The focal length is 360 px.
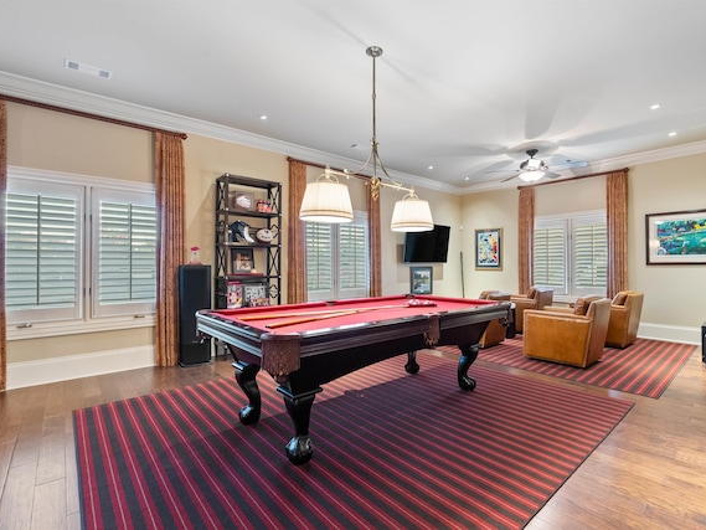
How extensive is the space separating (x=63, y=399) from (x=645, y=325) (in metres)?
8.31

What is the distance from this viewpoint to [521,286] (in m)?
7.60

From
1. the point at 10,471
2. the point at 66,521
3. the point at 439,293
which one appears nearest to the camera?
the point at 66,521

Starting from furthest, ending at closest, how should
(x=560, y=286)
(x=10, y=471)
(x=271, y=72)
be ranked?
(x=560, y=286)
(x=271, y=72)
(x=10, y=471)

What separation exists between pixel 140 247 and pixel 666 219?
803 centimetres

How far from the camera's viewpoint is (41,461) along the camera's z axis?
8.33 ft

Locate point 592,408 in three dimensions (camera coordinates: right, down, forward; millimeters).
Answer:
(2158, 1295, 3178)

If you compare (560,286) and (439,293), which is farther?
(439,293)

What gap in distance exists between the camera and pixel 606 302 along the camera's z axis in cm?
448

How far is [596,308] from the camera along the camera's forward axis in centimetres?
429

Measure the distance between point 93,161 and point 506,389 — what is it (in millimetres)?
5324

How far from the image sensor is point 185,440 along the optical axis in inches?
110

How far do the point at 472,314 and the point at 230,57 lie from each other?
327cm

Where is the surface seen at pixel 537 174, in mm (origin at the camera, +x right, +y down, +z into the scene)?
(2902, -1418, 5571)

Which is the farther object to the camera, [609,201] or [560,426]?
[609,201]

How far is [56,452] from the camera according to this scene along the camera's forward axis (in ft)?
8.70

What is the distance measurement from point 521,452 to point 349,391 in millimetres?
1774

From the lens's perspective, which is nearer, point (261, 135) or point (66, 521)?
point (66, 521)

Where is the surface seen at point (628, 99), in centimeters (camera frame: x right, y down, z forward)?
(322, -193, 410)

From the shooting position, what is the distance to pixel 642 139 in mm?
5399

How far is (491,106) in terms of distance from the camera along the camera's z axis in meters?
4.34

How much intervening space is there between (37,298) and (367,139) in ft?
15.0

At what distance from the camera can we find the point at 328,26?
9.71ft
